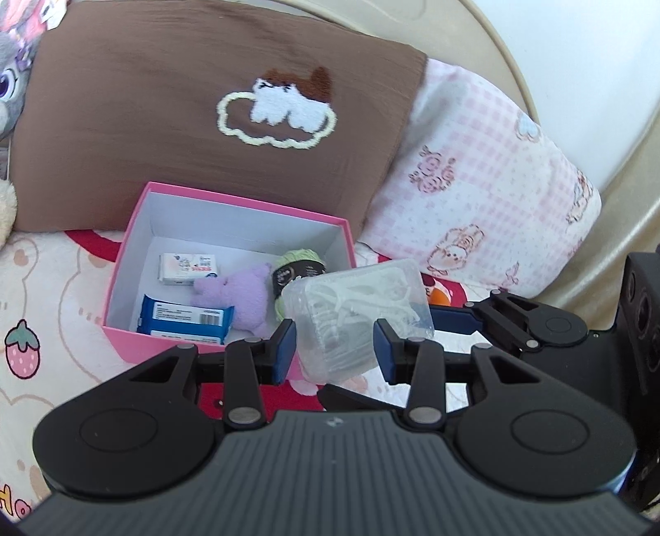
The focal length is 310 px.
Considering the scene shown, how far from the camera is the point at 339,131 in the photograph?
15.18 inches

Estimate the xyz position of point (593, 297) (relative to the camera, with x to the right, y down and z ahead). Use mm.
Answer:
(831, 140, 709)

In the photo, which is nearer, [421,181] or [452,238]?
[421,181]

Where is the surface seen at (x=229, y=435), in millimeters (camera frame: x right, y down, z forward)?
(-21, 37, 53)

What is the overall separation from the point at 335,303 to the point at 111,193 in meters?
0.361

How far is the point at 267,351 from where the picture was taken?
0.350 feet

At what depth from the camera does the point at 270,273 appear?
1.375ft

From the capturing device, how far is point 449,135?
1.417 ft

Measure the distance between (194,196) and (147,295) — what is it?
0.147m

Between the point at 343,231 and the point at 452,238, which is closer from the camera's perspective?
the point at 343,231

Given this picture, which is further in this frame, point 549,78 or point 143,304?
point 549,78

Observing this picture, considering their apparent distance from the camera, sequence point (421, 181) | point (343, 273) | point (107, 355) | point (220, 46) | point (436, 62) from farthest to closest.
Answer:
point (421, 181), point (436, 62), point (220, 46), point (107, 355), point (343, 273)

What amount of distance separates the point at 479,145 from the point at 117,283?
1.756 ft

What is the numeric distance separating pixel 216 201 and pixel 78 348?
268 mm

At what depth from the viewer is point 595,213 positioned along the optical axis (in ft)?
1.894

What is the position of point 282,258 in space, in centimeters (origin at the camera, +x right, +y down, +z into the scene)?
(-6.9, 0.6, 42.2)

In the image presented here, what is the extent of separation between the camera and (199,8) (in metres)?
0.296

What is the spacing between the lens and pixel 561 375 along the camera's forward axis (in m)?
0.113

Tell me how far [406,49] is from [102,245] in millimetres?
525

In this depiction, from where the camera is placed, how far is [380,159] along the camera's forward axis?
434 millimetres

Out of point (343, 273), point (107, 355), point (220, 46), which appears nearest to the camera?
point (343, 273)

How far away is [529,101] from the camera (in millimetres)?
464

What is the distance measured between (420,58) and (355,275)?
37.3 cm
